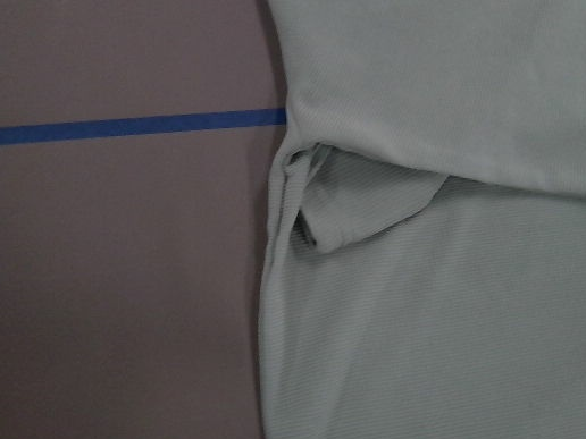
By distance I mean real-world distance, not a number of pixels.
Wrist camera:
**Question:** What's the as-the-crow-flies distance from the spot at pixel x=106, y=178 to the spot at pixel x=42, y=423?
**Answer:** roughly 12.3 centimetres

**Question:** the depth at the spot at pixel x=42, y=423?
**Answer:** roughly 25.2 centimetres

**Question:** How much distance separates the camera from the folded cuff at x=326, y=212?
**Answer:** roughly 28.4 centimetres

